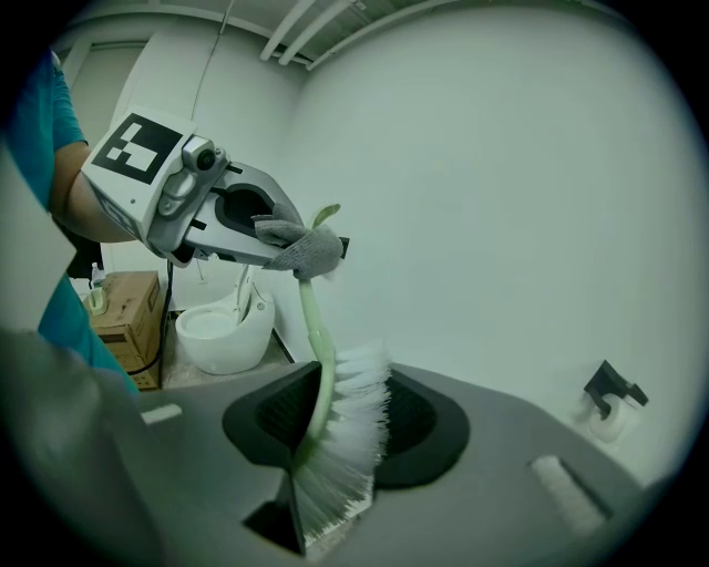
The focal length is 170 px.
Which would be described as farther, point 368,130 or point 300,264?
point 368,130

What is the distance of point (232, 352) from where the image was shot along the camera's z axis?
90.9 cm

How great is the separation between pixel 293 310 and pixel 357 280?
0.668 m

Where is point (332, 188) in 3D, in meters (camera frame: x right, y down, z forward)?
(-0.086, -0.466, 0.790)

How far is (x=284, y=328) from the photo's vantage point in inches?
51.52

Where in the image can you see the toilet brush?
(346, 426)

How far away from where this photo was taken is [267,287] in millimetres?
1480

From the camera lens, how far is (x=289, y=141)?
1140 mm

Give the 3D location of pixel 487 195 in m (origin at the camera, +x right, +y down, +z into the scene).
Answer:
(0.380, -0.233, 0.354)

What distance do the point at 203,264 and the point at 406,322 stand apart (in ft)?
5.641

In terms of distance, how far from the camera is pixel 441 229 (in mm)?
460

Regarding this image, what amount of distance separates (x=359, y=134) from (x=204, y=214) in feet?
2.795

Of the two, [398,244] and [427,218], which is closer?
[427,218]

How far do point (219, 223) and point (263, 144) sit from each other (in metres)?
1.707

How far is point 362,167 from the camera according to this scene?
25.60 inches

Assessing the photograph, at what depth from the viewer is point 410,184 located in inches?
20.21

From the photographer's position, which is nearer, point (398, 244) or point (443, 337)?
point (443, 337)

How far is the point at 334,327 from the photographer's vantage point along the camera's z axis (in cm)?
84.0
